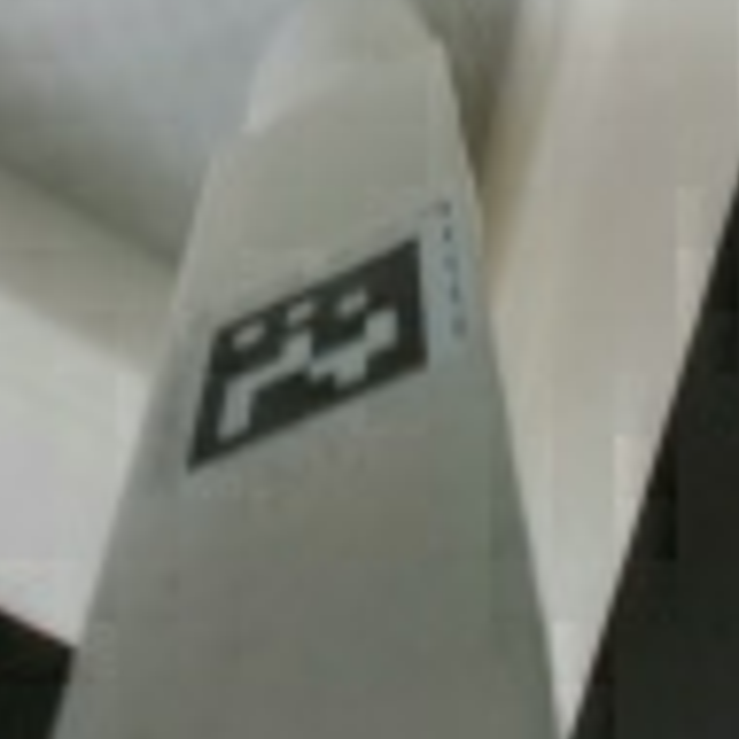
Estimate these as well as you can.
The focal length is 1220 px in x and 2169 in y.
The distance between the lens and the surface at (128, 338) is one hundred seventy-seven millimetres.
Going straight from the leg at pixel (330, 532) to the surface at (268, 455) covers twelve millimetres.
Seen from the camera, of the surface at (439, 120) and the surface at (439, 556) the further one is the surface at (439, 120).
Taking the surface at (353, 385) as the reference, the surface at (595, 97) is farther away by sixty-five millimetres.
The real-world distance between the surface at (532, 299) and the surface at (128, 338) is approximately fifty-eight millimetres.
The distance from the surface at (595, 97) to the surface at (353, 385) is seventy-five millimetres.
